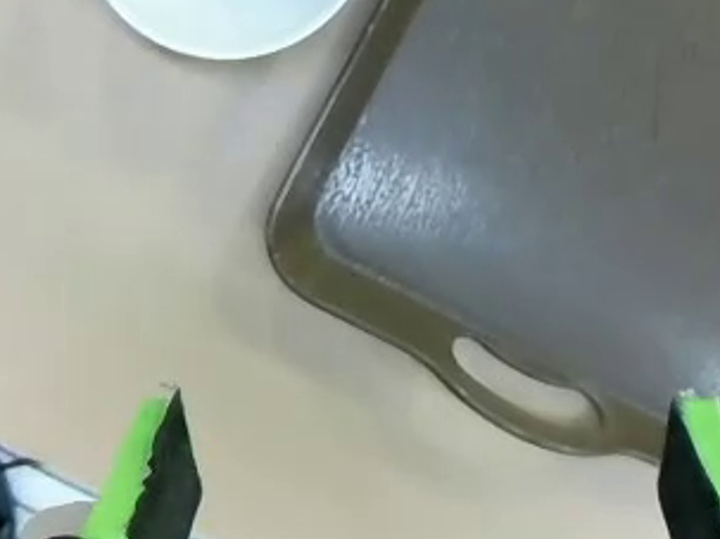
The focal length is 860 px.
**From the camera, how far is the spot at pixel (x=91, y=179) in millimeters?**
about 357 mm

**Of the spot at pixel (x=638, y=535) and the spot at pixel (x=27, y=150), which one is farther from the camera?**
the spot at pixel (x=638, y=535)

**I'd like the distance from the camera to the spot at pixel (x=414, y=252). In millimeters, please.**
about 383 mm

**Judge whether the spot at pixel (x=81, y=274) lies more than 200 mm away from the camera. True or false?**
true

